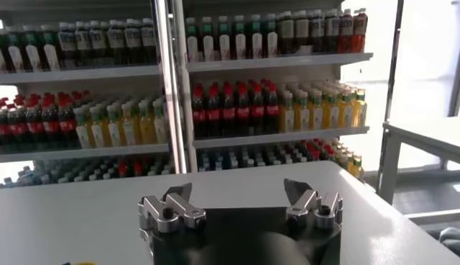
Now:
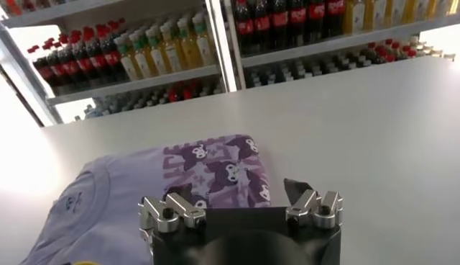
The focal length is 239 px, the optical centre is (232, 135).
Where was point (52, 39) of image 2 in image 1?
[6, 99]
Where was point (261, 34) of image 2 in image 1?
[211, 123]
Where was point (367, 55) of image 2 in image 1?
[300, 148]
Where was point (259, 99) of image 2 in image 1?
[196, 183]
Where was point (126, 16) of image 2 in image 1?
[92, 90]
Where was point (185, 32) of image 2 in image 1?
[144, 112]
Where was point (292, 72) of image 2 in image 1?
[237, 156]
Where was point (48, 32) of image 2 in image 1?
[5, 91]
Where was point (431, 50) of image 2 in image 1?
[346, 150]
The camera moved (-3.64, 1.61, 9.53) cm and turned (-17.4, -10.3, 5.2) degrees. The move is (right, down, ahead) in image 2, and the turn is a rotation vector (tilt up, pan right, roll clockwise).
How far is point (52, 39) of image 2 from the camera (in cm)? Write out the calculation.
Match in image 1: (6, 99)
Lens distortion: small
Corrected for the turn = (6, 99) rotated by (17.4, 10.3, -5.2) degrees = (58, 48)
Parallax in y = 48 - 39 = 9 px, too small to triangulate
Estimated depth ≈ 122.3 cm
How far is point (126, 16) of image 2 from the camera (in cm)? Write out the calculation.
Match in image 1: (92, 90)
Lens distortion: small
Corrected for the turn = (92, 90) rotated by (17.4, 10.3, -5.2) degrees = (128, 27)
Parallax in y = 27 - 16 = 11 px
Pixels from centre = 27 - 135 = -108 px
Depth = (focal length · move down - pixels from centre · move ahead) / parallax = (239 · 1.61 - (-108) · 9.53) / 11 = (384.79 - (-1029.24)) / 11 = 1414.03 / 11 = 128.5 cm
